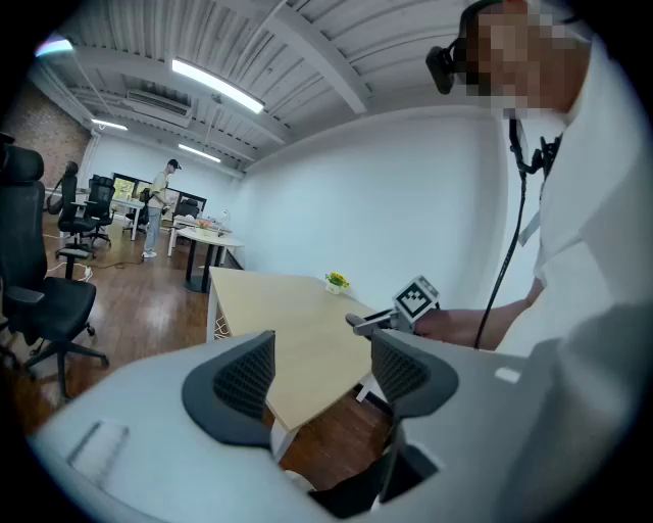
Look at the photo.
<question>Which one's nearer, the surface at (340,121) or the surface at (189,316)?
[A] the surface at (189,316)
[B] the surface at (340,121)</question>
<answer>A</answer>
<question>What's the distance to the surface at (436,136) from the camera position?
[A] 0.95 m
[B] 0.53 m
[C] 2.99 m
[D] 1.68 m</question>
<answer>A</answer>
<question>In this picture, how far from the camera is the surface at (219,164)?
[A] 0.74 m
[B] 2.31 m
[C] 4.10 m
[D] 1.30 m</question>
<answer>C</answer>
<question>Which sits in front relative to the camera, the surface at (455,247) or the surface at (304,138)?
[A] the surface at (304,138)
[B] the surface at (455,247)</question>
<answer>B</answer>
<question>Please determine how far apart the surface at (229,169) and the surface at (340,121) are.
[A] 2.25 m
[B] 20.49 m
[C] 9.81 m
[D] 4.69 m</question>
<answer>D</answer>
